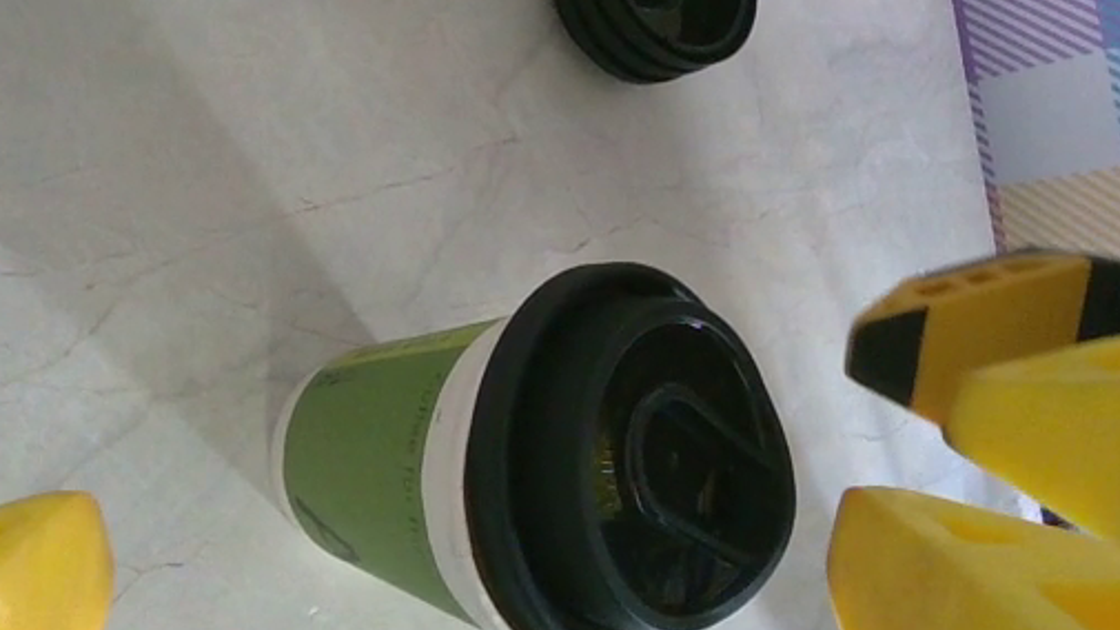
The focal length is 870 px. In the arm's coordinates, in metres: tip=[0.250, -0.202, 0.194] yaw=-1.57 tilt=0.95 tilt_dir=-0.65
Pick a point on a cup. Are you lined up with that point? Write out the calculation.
Cup: at (387, 460)
Spot straight below the gripper: (24, 477)
Gap right in the image ~ 0.059 m
Gap up in the image ~ 0.005 m
Image right, in the arm's axes = (cos(yaw), sin(yaw)) = (cos(-1.57), sin(-1.57)) = (0.001, -1.000)
Image up, in the arm's axes = (-sin(yaw), cos(yaw)) = (1.000, 0.001)
Move = gap right * image right + gap up * image up = 0.059 * (0.001, -1.000) + 0.005 * (1.000, 0.001) = (0.005, -0.059) m
Goal = tip + move = (0.250, -0.202) + (0.005, -0.059) = (0.255, -0.261) m
Distance to move = sqrt(0.005**2 + (-0.059)**2) = 0.059 m
Lined up (within 0.02 m)? 0.059 >= 0.02, so no
